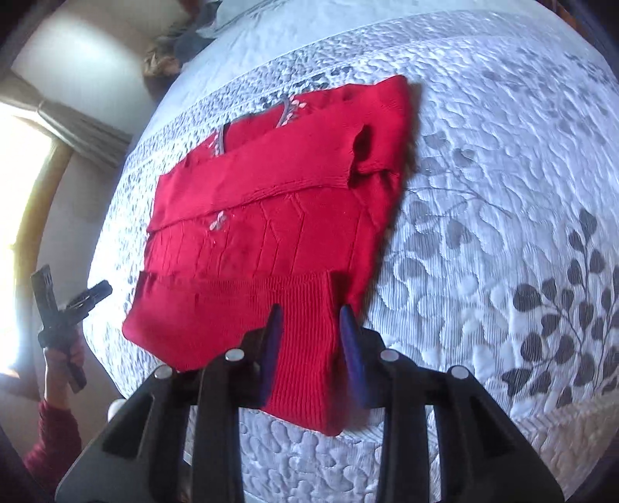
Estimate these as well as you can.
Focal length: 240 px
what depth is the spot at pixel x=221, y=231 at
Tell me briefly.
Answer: Looks like 0.297 meters.
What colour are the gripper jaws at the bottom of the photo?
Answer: Black
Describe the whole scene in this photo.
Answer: A red knitted garment lies partly folded on a pale quilted cover with a grey leaf pattern. Black gripper jaws reach in from the bottom edge, and a hand at the left holds another black device. A bright window is visible at the far left.
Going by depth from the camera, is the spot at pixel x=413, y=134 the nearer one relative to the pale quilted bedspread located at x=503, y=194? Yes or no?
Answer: No
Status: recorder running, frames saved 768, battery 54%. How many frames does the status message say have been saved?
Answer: The status message says 768 frames have been saved.
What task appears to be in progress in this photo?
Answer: A knitted garment is being folded on a bed.
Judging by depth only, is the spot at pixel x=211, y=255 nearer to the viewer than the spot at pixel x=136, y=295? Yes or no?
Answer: Yes
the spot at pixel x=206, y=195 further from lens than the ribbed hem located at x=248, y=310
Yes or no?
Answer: Yes
